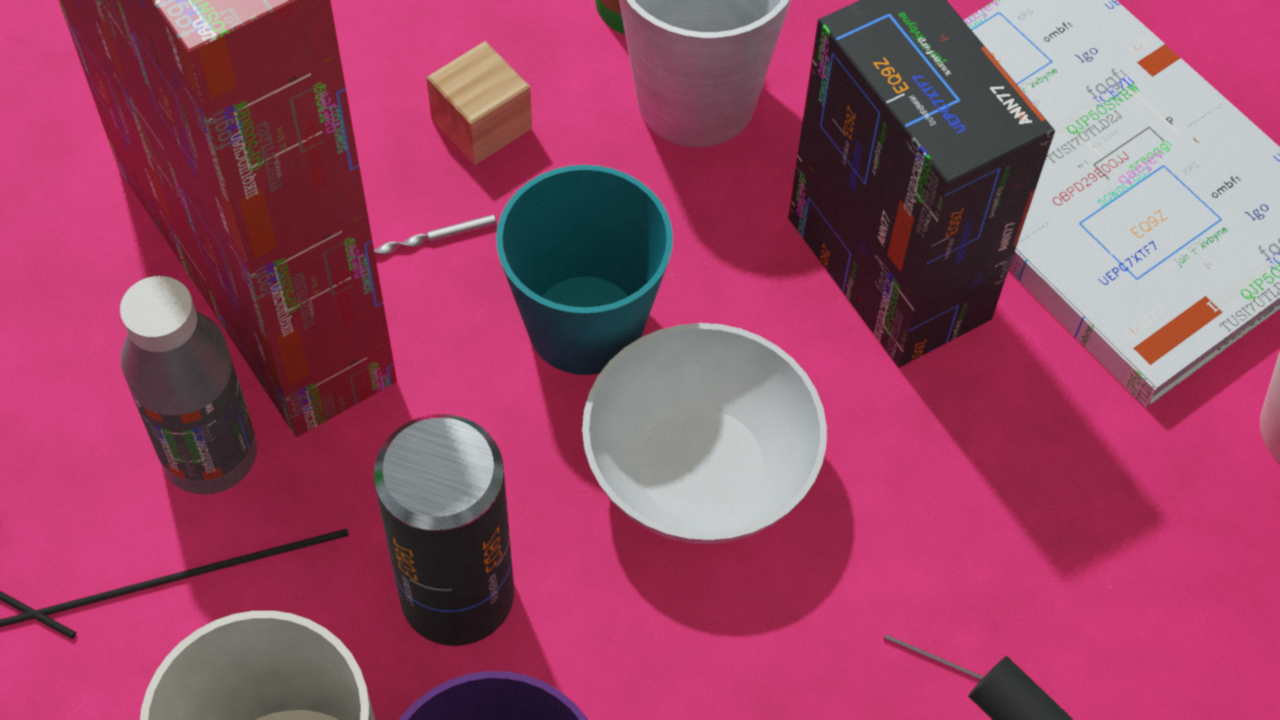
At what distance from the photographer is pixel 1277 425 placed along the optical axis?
3.140 ft

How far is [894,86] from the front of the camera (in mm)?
883

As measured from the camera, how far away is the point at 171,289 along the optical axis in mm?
856

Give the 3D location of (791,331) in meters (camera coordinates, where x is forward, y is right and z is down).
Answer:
(1.008, 0.076, -0.014)

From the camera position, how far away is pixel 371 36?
109.6 cm

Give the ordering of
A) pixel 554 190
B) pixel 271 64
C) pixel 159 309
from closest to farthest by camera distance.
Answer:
pixel 271 64 → pixel 159 309 → pixel 554 190

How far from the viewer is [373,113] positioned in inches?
42.13

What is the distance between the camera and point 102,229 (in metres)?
1.030

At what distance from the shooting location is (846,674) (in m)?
0.919

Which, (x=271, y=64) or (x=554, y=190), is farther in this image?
(x=554, y=190)

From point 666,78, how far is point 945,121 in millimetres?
183

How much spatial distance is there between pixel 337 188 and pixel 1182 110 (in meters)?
0.472

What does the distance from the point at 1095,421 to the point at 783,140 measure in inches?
8.78

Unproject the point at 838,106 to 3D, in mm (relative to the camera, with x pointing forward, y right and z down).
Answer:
(924, 91, -117)

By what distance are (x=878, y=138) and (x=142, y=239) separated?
1.263 feet

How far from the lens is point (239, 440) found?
3.069 feet

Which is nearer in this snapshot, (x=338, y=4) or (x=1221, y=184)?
(x=1221, y=184)
